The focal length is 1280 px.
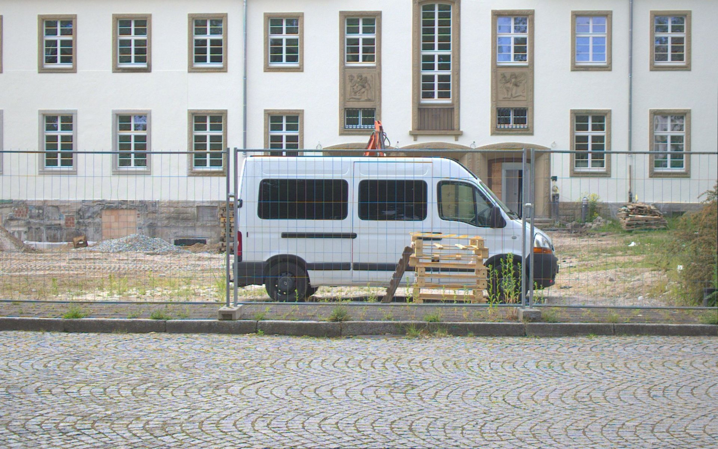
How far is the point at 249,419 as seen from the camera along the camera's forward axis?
851 cm

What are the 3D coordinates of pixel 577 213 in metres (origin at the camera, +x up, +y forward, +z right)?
(0.26, 48.61, 8.37)

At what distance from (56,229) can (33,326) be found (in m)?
36.1

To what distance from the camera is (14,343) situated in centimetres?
1322

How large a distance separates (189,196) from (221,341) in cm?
3663

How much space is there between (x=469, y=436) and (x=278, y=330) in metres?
6.92

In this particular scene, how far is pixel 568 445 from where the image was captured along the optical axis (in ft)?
26.0

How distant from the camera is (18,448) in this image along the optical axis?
7.68 meters

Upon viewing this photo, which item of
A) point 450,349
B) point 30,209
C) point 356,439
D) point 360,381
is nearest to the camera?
point 356,439

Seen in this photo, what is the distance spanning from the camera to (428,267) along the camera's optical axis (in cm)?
1748

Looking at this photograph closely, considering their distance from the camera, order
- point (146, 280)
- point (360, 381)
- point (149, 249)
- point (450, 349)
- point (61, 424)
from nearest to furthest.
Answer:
point (61, 424), point (360, 381), point (450, 349), point (146, 280), point (149, 249)

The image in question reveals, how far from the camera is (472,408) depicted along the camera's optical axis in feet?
30.2

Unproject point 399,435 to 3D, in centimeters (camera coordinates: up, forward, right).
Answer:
(-135, 806, 27)

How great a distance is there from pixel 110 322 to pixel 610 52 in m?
36.5

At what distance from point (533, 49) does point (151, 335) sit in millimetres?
35793

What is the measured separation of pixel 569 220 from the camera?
4698 cm

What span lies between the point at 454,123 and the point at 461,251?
105 ft

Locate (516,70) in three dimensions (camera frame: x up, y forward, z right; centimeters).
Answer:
(565, 4867, 609)

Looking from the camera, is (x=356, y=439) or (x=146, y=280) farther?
(x=146, y=280)

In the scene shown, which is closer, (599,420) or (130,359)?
(599,420)

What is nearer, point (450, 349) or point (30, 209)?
point (450, 349)

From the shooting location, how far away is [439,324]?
14747 millimetres

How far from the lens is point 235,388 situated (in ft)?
32.4
